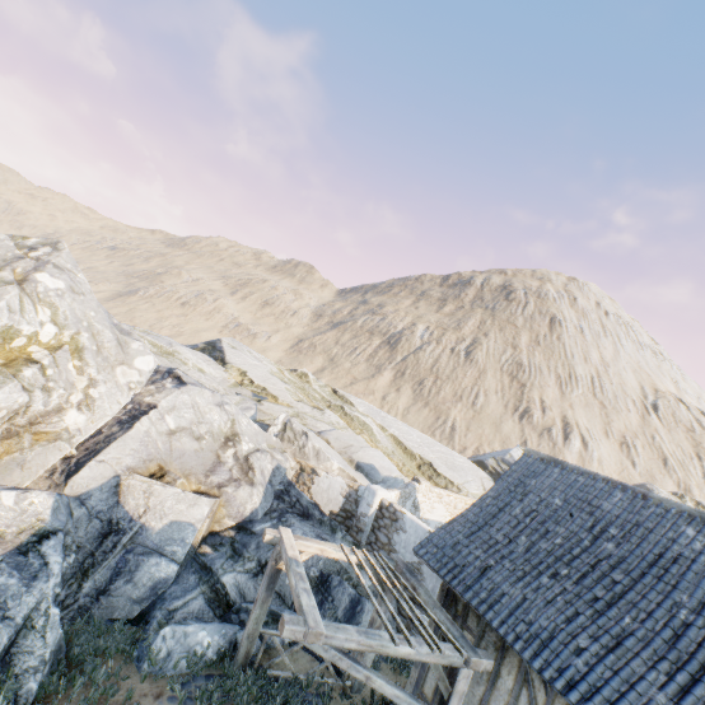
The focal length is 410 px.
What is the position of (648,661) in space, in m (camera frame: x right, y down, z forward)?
(4.22, 4.43, 5.87)

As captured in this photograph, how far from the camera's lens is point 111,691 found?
6.68 m

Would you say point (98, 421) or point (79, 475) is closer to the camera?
point (79, 475)

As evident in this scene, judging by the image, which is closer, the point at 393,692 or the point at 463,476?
the point at 393,692

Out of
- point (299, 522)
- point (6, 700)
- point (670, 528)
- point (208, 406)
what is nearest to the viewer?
point (6, 700)

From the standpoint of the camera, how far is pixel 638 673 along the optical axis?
576 centimetres

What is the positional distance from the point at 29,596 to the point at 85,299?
8266mm

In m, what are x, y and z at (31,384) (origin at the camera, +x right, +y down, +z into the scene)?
(-7.72, 0.81, 9.41)

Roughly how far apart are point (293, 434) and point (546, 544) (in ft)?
34.2

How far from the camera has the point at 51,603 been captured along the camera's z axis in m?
6.71

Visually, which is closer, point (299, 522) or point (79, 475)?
point (79, 475)

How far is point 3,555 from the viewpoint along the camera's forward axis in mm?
6841

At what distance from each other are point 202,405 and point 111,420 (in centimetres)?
281

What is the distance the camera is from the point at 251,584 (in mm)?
10044

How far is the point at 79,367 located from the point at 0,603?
5963 millimetres

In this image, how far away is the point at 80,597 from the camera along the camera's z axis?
8.57m

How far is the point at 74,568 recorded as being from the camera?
28.8ft

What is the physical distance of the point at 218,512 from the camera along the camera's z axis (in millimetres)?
11742

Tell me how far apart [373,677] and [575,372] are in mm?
74636

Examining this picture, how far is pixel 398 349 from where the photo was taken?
73881 mm

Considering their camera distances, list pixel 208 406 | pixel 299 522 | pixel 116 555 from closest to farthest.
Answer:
1. pixel 116 555
2. pixel 299 522
3. pixel 208 406

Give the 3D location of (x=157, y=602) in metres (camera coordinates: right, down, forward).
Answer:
(-4.49, 5.76, 8.95)

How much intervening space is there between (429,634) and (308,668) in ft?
14.1
